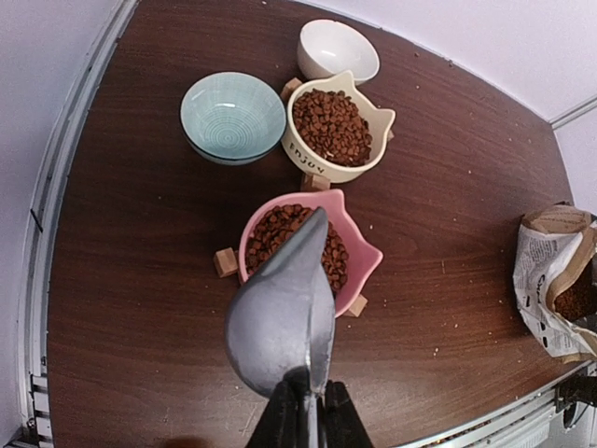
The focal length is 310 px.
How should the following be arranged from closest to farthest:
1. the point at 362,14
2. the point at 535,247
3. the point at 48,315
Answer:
the point at 48,315 → the point at 535,247 → the point at 362,14

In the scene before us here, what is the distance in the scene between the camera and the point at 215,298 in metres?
0.30

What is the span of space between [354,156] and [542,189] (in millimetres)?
556

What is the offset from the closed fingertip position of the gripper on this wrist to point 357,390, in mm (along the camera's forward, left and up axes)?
(239, -58, -130)

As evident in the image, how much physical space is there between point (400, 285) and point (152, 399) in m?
0.32

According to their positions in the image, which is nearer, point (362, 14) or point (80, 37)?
point (80, 37)

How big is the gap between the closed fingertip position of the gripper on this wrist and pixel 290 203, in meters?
0.23

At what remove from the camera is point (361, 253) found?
0.31 meters

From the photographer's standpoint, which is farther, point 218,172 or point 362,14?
point 362,14

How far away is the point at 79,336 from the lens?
24.4 cm

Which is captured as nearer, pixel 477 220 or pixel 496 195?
pixel 477 220

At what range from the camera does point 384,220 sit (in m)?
0.40

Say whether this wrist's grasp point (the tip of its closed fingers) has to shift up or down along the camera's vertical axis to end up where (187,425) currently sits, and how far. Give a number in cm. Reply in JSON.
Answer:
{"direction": "down", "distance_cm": 14.0}

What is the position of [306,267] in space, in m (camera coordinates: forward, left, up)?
(0.107, 0.000, -0.012)

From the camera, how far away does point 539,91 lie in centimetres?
64.9

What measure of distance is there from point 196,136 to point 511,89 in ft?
2.66

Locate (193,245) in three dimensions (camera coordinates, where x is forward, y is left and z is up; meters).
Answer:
(0.310, 0.117, -0.012)

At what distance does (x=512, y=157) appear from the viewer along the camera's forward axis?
22.67 inches

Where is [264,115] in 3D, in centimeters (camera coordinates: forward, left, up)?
(33.0, 4.7, 13.1)

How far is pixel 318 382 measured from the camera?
0.289 feet

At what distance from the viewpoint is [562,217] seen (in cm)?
36.4

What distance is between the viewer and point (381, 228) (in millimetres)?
397

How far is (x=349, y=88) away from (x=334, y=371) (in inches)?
13.41

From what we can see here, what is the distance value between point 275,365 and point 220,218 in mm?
257

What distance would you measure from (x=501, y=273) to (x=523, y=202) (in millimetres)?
198

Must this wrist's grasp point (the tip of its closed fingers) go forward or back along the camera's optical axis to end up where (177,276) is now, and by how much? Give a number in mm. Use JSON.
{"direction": "forward", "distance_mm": 203}

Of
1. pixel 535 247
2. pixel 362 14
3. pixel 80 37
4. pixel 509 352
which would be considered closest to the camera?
pixel 80 37
